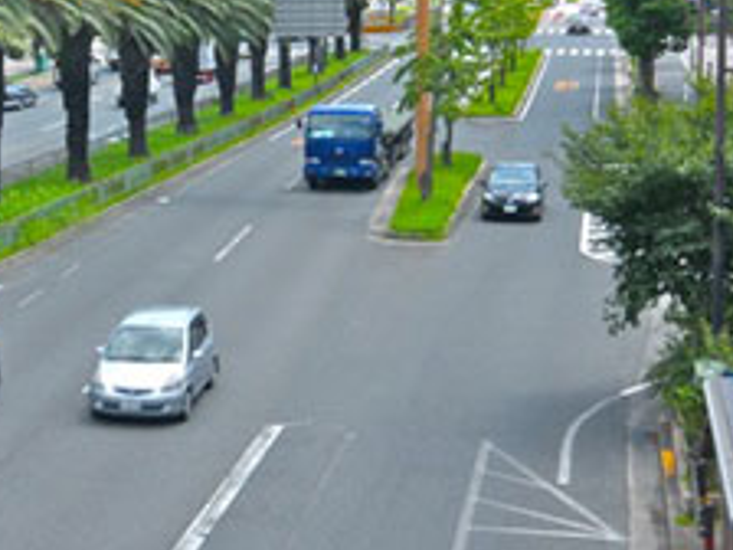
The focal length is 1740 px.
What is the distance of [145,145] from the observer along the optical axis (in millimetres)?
61185

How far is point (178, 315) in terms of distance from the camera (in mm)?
29453

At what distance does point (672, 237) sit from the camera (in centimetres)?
2855

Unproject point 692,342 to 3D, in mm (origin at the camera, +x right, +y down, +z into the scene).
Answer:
(4807, 974, 26992)

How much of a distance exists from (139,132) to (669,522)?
3955 cm

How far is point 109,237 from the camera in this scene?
47154 mm

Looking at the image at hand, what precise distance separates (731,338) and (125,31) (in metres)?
32.9

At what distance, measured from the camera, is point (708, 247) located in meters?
28.6

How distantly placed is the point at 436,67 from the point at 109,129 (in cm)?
2549

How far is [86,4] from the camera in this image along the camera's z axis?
1926 inches

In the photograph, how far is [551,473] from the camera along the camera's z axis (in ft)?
85.8

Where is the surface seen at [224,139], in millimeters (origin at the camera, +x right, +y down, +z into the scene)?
(-5600, -5350, 68575)

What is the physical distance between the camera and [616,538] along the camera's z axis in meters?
23.1

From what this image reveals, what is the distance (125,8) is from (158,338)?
28.3 meters

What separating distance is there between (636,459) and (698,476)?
353cm

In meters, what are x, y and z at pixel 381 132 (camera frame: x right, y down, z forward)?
(0.47, -4.75, 58.49)

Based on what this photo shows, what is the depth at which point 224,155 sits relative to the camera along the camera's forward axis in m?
66.7
